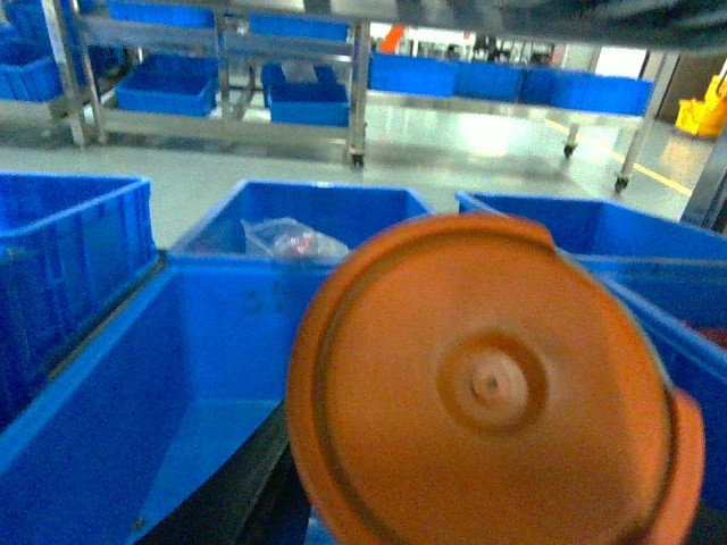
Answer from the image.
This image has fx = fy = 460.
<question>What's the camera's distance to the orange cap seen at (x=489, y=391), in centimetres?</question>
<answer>7.3 cm</answer>
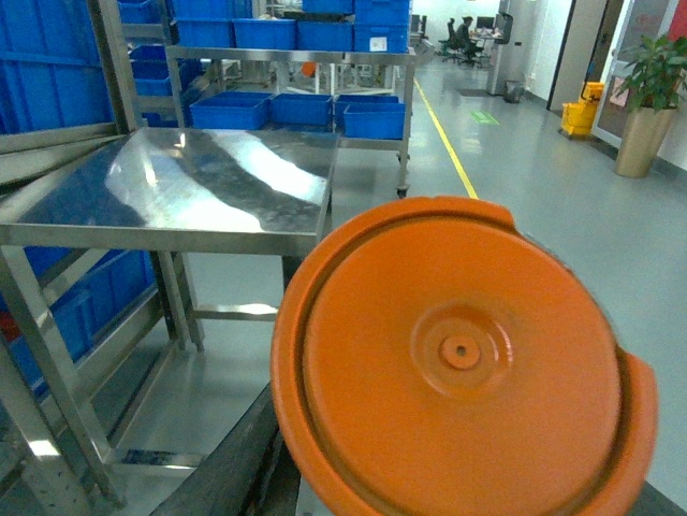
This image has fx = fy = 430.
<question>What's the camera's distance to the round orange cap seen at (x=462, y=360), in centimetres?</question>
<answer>6.7 cm</answer>
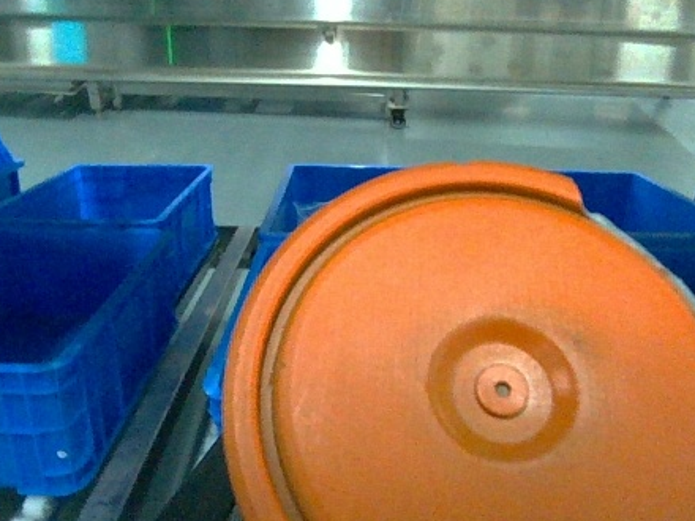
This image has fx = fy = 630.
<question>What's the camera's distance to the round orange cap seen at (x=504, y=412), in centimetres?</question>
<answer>6.5 cm</answer>
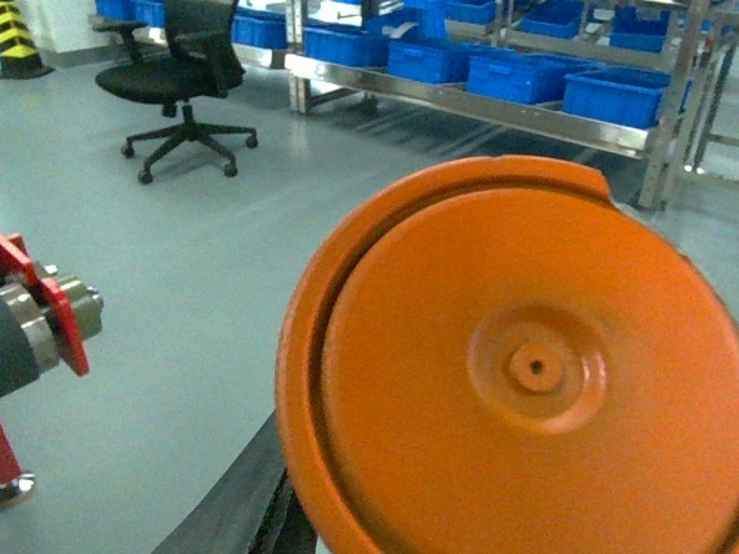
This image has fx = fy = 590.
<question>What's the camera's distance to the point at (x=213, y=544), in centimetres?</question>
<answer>6.5 cm</answer>
